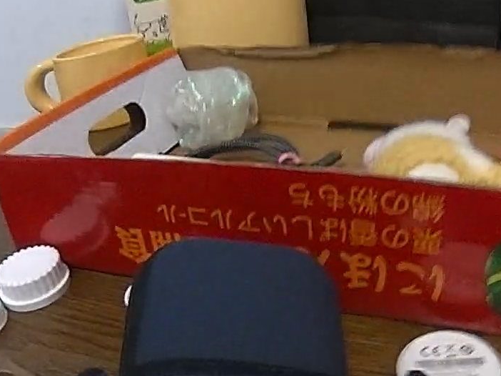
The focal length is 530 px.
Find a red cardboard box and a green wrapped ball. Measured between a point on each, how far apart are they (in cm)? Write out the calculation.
Red cardboard box: at (327, 228), depth ≈ 20.5 cm
Green wrapped ball: at (209, 100), depth ≈ 37.1 cm
Difference across the image ≈ 11.7 cm
Depth difference = 37.1 - 20.5 = 16.6 cm
Distance = √(difference across the image² + depth difference²) = √(11.7² + 16.6²) = 20.3 cm
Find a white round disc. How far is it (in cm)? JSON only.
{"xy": [448, 365], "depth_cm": 18.5}
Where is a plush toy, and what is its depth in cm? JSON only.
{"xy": [440, 160], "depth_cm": 20.7}
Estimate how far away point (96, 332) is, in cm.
23.6
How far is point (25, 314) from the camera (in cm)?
25.4
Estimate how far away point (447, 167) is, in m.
0.204
